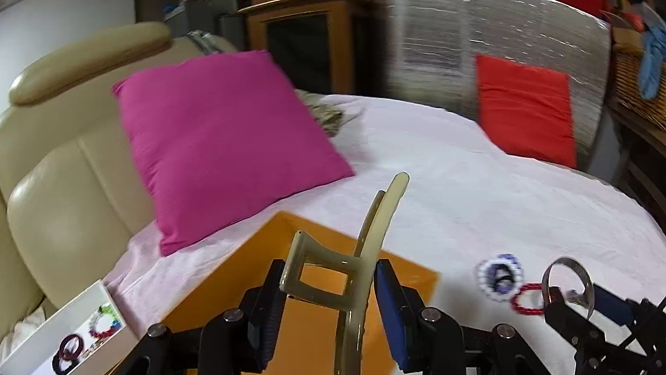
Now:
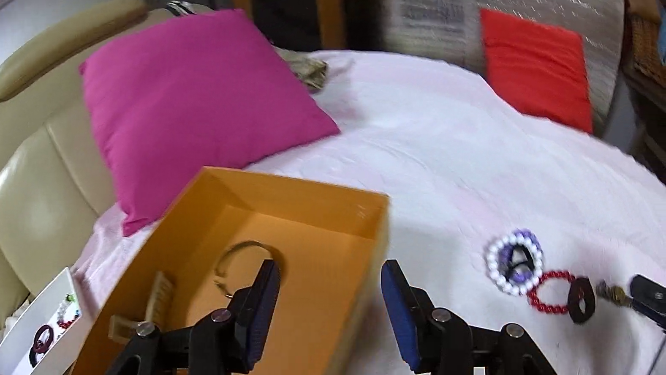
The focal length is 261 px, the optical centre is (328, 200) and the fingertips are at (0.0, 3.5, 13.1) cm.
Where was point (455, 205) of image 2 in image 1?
[451, 235]
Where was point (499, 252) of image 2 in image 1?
[486, 271]
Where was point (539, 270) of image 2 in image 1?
[519, 283]
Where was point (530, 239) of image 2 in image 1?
[511, 260]
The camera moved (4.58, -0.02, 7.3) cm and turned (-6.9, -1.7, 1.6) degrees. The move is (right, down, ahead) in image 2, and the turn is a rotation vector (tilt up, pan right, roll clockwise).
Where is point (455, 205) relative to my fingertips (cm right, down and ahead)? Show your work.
In image 1: (451, 235)
Lens distortion: small
With the camera's turn undone = (451, 235) rotated by (6.9, 1.7, -1.6) degrees = (460, 200)
Shift in x = 460 - 455 = 5 px, too small to triangulate
Depth by eye: about 27.1 cm
Right of the camera: about 14.4 cm
Down from the camera: about 0.6 cm
Offset = (right, down, depth) - fingertips = (14.4, 0.6, 27.1) - (0.0, 3.5, 13.1) = (14.4, -2.9, 14.0) cm
Between the fingers? no
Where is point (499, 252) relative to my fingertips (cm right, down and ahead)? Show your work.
In image 1: (486, 271)
Lens distortion: too large to triangulate
Depth by eye: about 21.8 cm
Right of the camera: about 17.3 cm
Down from the camera: about 5.3 cm
Offset = (right, down, depth) - fingertips = (17.3, 5.3, 21.8) - (0.0, 3.5, 13.1) = (17.3, 1.8, 8.7) cm
Between the fingers? no
